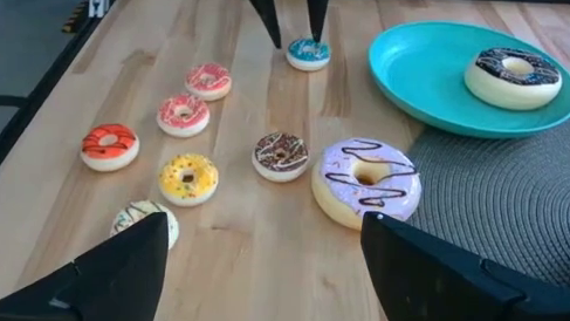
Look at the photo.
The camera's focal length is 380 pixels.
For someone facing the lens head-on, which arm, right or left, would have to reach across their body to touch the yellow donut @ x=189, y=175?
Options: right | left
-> left
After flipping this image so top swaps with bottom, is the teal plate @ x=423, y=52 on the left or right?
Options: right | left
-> right
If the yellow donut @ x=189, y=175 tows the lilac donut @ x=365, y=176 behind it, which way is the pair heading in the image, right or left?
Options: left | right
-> left
